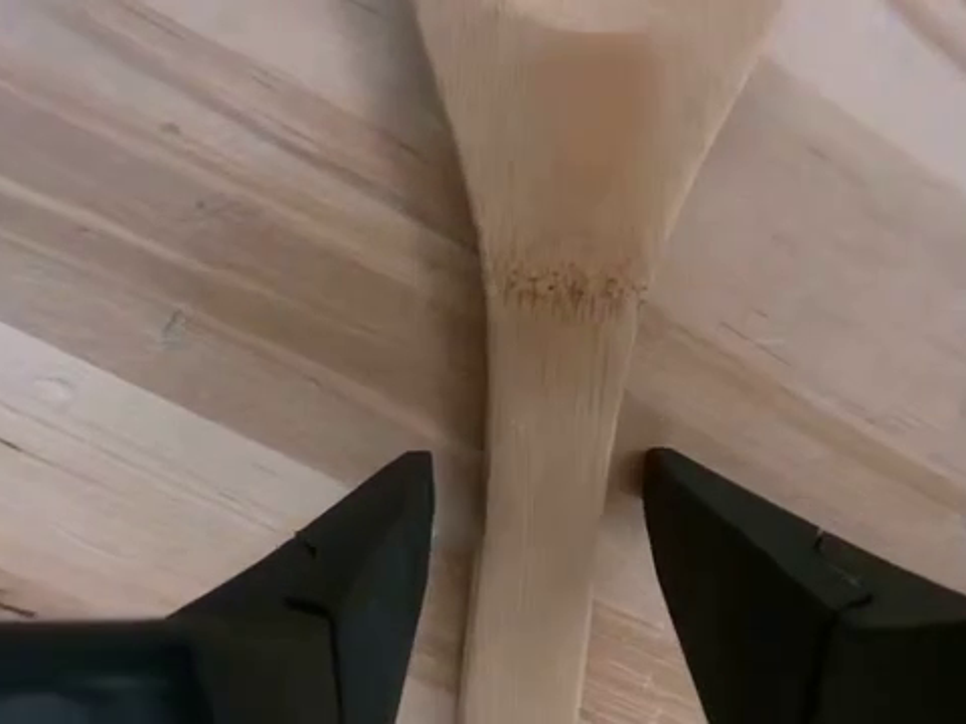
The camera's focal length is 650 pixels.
How far back from the lens is the pale wooden spoon near x=562, y=302, in meters? Return JSON.

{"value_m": 0.083}

wrist cam says up or down from the gripper axis for the pale wooden spoon near x=562, y=302? Return JSON.

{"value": "up"}

